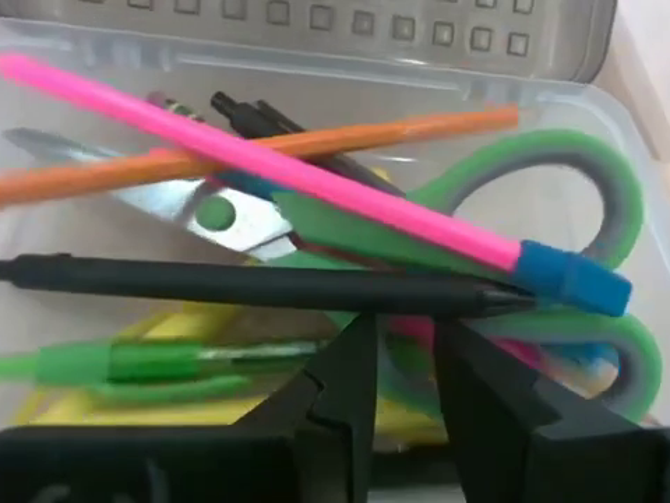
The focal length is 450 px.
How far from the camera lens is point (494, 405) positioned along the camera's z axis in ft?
0.221

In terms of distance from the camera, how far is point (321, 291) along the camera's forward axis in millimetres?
106

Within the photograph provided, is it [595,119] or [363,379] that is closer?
[363,379]

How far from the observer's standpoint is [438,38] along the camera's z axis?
0.213 meters

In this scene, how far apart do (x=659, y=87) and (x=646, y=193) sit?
8.0 cm

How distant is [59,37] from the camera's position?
0.191 m

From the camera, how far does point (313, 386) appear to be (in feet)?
0.229

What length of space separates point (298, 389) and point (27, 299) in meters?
0.110

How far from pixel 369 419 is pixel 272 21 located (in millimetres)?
187

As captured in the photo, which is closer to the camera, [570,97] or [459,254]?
[459,254]

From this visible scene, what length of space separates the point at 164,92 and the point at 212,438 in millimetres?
182

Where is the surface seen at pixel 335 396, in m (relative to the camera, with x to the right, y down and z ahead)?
(0.000, 0.021, 0.066)

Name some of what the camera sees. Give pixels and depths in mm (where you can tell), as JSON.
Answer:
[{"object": "pink pen", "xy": [292, 176], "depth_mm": 112}, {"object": "green marker", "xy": [138, 365], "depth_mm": 113}, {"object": "orange pencil", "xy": [348, 137]}, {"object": "black pen", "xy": [250, 280], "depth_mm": 109}]

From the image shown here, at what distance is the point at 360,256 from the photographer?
11.4cm

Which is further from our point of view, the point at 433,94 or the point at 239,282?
the point at 433,94

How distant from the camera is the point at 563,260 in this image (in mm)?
96

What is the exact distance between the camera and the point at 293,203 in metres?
0.116

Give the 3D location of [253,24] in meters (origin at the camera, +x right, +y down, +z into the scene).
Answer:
(-0.036, -0.102, 0.206)
